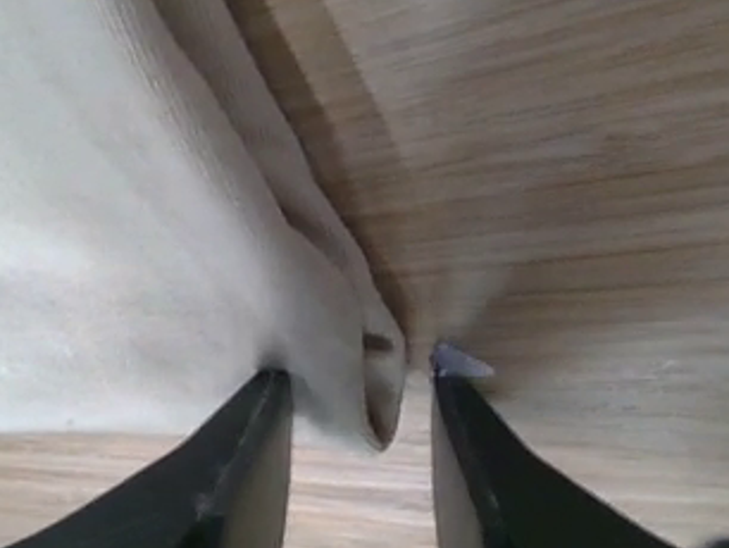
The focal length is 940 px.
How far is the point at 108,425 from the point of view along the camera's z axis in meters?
0.183

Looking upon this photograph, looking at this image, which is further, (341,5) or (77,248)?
(77,248)

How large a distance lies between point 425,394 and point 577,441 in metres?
0.025

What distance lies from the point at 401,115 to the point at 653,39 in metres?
0.033

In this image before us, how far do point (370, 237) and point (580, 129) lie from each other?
0.037 meters

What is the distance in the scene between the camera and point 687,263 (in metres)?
0.113

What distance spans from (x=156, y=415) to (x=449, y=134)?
0.087 metres

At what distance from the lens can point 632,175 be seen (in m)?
0.108

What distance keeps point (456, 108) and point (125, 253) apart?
0.060 metres

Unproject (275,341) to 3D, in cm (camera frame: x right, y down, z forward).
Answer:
(-1.3, 1.0, 14.0)

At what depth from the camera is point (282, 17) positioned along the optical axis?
4.51 inches

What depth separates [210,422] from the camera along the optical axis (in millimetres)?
119

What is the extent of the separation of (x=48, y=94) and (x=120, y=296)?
3.7cm

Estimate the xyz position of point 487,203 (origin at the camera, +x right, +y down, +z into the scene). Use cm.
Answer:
(1.6, -0.9, 12.0)

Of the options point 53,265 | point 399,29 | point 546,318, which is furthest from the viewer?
point 53,265

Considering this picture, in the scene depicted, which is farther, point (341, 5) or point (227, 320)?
point (227, 320)

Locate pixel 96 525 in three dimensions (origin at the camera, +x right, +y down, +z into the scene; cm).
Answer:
(-2.4, 2.3, 8.4)

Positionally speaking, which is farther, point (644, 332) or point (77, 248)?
point (77, 248)

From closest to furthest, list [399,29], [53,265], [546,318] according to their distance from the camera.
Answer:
[399,29] < [546,318] < [53,265]

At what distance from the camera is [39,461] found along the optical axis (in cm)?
24.0

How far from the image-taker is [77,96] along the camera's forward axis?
4.97 inches

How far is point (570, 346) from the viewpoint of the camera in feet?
0.430

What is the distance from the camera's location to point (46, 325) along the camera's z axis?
16.8cm
